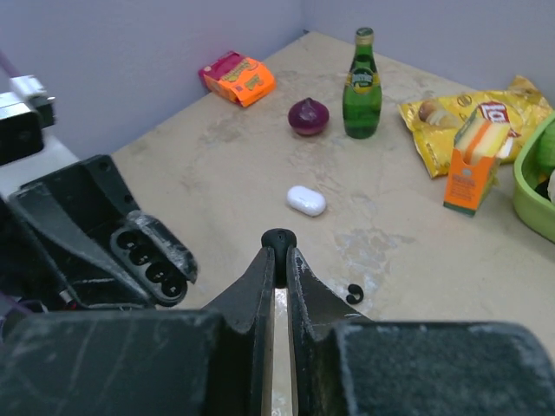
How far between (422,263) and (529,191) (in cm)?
15.7

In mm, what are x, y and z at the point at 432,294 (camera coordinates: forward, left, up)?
(439, -191, -105)

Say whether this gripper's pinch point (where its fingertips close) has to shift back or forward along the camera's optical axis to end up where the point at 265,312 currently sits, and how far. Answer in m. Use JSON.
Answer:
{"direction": "back", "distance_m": 0.071}

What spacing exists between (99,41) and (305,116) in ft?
1.341

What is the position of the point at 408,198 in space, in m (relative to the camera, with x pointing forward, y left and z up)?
(0.534, -0.194, 0.023)

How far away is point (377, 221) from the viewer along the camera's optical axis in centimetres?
51.8

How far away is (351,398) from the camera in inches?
1.15

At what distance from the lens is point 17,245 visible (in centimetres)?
33.3

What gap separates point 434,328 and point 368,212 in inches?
20.07

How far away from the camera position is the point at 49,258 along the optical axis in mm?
244

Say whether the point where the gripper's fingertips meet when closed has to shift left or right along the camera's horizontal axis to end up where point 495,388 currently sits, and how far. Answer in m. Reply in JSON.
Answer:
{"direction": "right", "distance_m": 0.020}

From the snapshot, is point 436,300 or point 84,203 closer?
point 84,203

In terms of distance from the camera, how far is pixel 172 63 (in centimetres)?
74.0

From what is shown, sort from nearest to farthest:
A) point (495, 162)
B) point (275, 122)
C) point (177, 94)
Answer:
1. point (495, 162)
2. point (275, 122)
3. point (177, 94)

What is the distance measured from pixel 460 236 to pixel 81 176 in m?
0.468

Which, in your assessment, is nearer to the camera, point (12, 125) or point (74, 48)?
point (12, 125)

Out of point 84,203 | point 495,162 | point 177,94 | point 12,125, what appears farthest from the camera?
point 177,94

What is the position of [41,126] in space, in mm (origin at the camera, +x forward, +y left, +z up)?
(242, 175, 63)

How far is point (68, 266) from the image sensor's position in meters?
0.249

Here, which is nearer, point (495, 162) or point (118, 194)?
point (118, 194)

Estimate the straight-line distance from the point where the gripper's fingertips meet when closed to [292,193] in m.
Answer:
0.400

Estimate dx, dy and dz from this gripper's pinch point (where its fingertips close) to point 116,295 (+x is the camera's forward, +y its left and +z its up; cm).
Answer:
(9.8, 12.1, -4.3)

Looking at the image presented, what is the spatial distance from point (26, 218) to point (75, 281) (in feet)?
0.186

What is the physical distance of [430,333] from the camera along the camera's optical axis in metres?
0.033

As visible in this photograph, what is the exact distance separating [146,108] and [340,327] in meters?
0.823

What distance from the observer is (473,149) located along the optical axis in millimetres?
423

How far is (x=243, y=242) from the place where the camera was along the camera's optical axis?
532 millimetres
